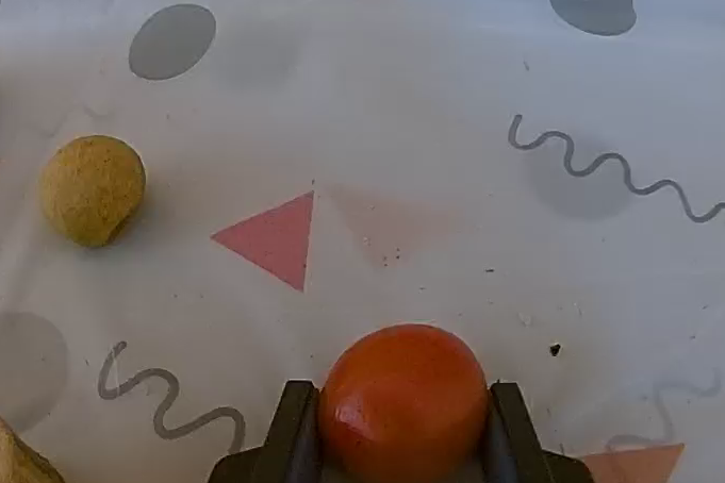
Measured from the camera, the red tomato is 4 in away.
